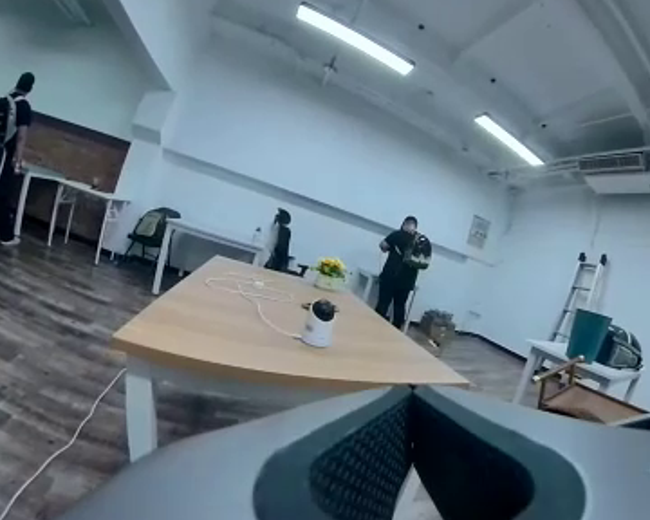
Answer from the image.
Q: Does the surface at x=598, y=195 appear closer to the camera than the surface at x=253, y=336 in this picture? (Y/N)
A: N
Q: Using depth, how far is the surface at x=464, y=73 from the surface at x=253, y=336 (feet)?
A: 11.1 feet
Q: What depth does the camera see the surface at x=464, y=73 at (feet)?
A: 8.0 feet
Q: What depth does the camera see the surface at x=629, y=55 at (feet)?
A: 3.5 feet
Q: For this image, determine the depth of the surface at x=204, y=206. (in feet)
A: 11.5 feet
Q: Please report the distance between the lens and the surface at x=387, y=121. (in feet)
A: 11.9 feet
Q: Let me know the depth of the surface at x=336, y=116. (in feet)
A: 11.6 feet
